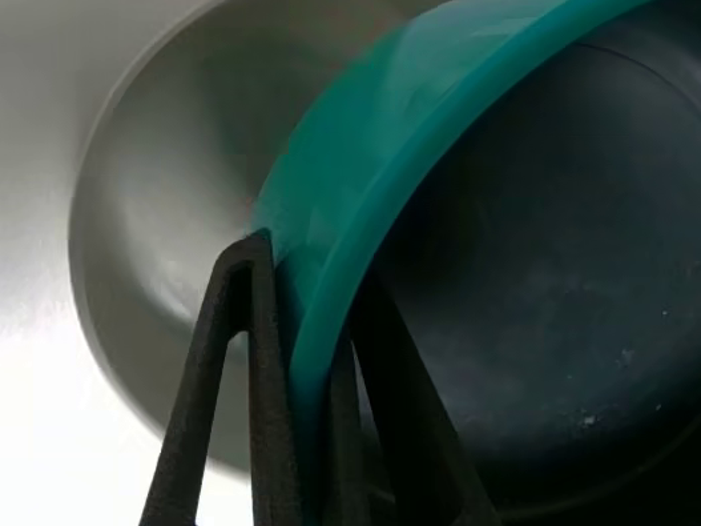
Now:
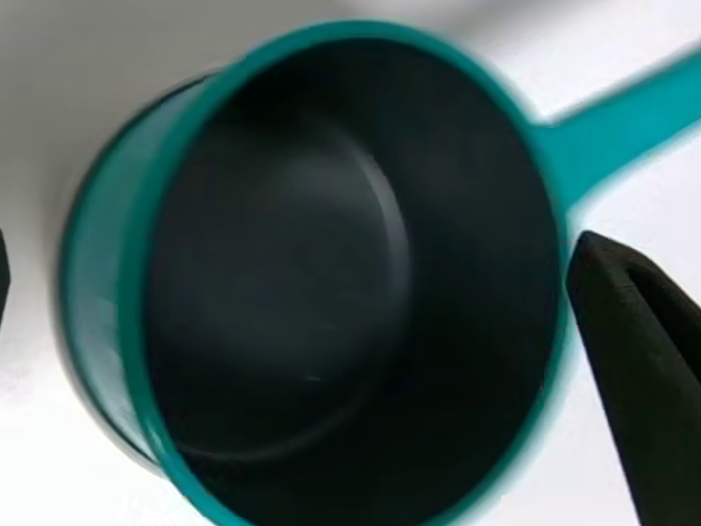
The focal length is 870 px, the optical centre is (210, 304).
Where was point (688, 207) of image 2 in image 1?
out of view
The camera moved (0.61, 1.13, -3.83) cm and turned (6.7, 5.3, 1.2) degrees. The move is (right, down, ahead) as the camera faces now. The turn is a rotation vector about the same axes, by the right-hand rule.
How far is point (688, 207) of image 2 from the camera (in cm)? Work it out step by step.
In image 1: out of view, so can't triangulate
Estimated depth ≈ 35.5 cm
